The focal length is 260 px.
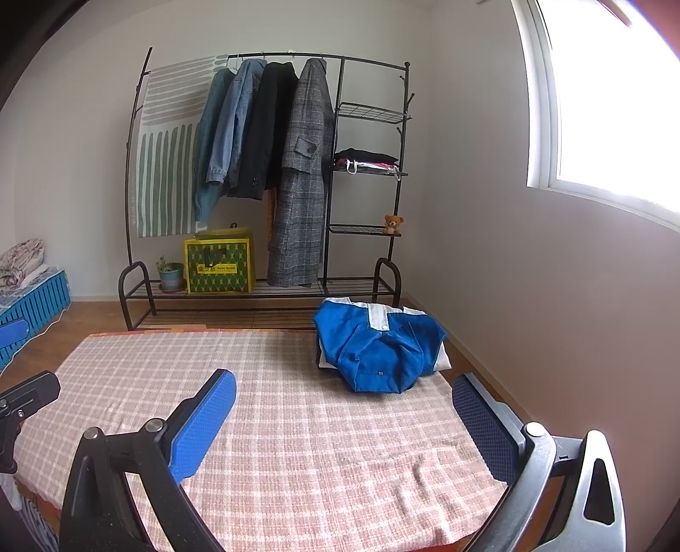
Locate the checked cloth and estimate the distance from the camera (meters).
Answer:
[298, 446], 0.417 meters

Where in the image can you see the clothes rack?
(329,233)

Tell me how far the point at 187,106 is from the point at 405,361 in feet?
4.455

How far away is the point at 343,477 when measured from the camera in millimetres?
366

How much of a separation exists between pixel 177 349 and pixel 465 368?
1262 millimetres

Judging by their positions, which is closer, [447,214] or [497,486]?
[497,486]

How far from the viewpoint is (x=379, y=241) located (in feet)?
5.197

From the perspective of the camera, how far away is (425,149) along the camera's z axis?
4.889 ft

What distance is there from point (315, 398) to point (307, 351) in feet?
0.560

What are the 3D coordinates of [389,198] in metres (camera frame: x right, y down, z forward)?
(0.289, -0.583, 1.490)

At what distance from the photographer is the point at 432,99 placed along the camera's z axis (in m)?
1.304

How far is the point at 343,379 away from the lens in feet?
1.969

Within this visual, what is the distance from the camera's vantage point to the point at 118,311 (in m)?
1.307

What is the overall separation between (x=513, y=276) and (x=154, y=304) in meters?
2.009

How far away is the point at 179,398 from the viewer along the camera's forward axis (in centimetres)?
46.7

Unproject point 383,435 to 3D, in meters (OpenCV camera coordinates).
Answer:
(0.083, 0.275, 0.459)

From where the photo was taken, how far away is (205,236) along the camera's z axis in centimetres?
112.6

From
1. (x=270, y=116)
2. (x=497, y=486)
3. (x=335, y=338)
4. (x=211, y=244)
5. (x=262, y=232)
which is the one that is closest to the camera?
(x=497, y=486)

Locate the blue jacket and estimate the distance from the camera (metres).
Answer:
(378, 348), 0.582 metres

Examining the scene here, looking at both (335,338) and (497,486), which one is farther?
(335,338)
